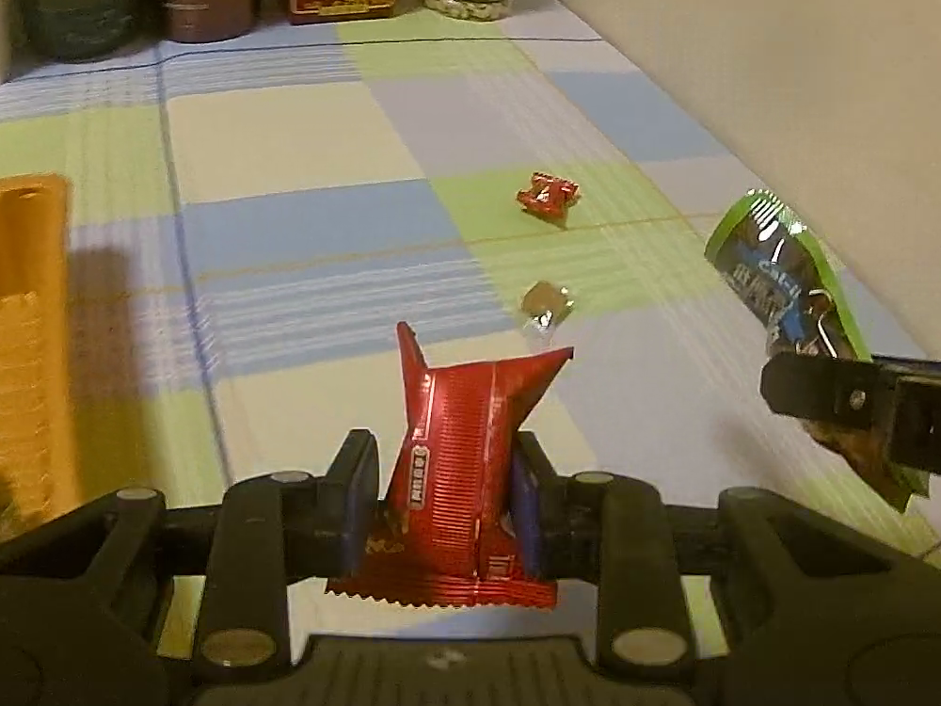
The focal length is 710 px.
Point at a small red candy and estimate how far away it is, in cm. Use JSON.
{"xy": [547, 194], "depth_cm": 47.2}
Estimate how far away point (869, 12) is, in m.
0.432
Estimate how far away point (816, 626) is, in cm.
5.8
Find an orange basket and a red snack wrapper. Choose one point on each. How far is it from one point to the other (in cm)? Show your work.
Orange basket: at (20, 245), depth ≈ 34.7 cm
Red snack wrapper: at (464, 460), depth ≈ 13.8 cm
Offset across the image ≈ 24.9 cm
Depth offset = 34.7 - 13.8 = 20.9 cm
Distance = sqrt(offset across the image^2 + depth offset^2) = sqrt(24.9^2 + 20.9^2) = 32.5 cm
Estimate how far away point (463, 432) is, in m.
0.140
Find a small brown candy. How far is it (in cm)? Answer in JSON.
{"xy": [547, 305], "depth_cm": 40.4}
